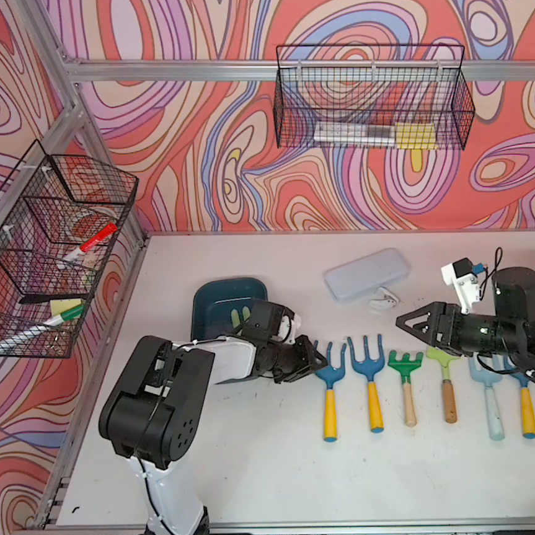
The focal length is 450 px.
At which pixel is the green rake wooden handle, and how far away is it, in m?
(406, 366), 0.972 m
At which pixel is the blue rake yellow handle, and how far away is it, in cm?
(369, 367), 97.4 cm
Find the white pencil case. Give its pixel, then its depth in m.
(367, 273), 1.121 m
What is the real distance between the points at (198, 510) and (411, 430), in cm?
42.1
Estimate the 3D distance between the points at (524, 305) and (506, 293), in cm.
2.8
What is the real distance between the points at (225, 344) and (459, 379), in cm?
54.1
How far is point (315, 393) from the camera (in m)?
0.94
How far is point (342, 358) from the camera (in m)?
0.99
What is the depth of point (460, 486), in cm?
83.1
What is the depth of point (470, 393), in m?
0.94
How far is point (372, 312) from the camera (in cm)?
106.7
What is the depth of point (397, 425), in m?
0.90
